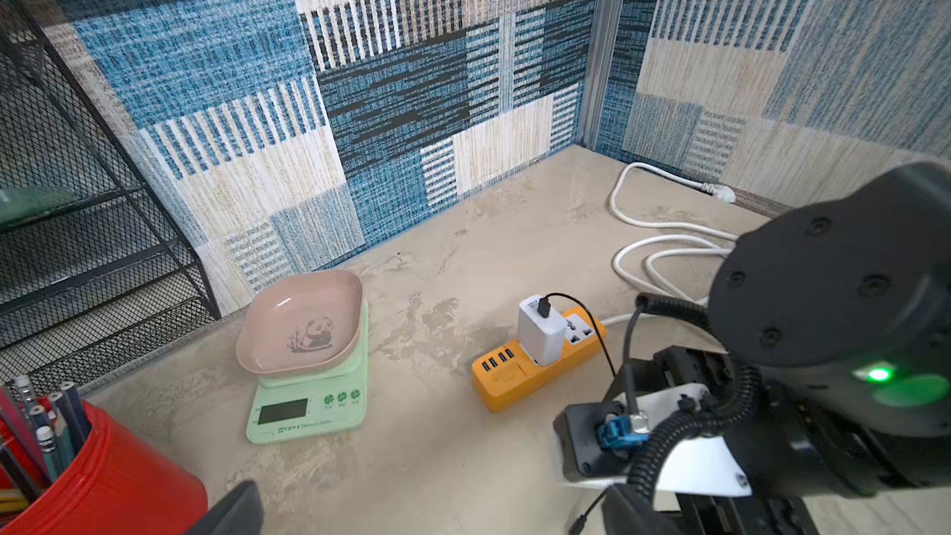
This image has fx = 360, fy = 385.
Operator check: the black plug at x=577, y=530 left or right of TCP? right
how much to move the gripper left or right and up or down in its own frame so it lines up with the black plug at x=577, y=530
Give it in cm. right by 11.8, down by 21.0
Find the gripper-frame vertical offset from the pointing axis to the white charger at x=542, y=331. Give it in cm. down by 10.2
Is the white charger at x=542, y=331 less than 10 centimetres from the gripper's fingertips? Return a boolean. False
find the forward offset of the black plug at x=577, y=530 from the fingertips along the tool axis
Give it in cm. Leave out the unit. 12.3
